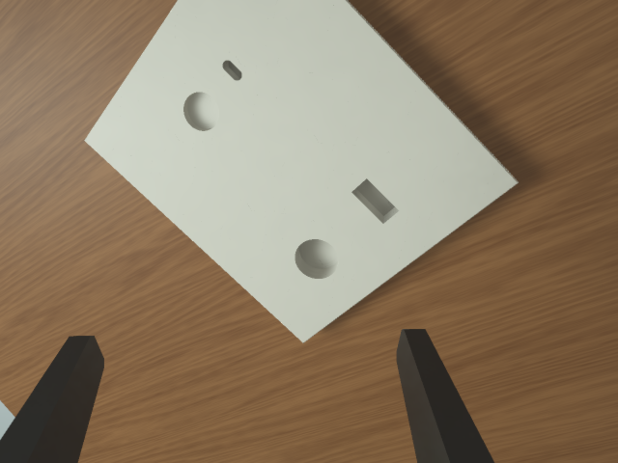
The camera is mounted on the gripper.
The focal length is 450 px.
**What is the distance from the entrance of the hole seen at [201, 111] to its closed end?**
0.5 centimeters.

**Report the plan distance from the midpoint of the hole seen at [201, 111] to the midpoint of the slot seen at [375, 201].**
10.0 centimeters.

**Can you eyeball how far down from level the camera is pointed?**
65 degrees.

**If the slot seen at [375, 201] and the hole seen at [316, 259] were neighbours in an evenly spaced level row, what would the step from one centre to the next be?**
4.6 centimeters.

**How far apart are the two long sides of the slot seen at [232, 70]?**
0.5 centimeters.

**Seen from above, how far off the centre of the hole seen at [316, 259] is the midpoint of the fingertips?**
3.4 centimeters.

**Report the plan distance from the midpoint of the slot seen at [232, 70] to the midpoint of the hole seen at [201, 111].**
2.7 centimeters.

